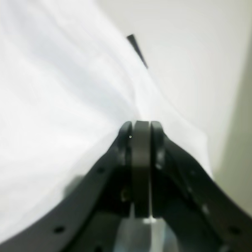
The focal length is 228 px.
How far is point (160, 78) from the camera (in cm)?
11.6
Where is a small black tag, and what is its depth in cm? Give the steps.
Position in the image: (137, 49)
Edges: (129, 34), (146, 67)
Span in the image = sqrt((146 - 129)^2 + (67 - 34)^2) = 37 px
Physical span ≈ 1.7 cm
Depth = focal length * physical span / span in the image = 228 * 1.7 / 37 = 10.5 cm
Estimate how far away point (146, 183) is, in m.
0.094
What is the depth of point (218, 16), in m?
0.129
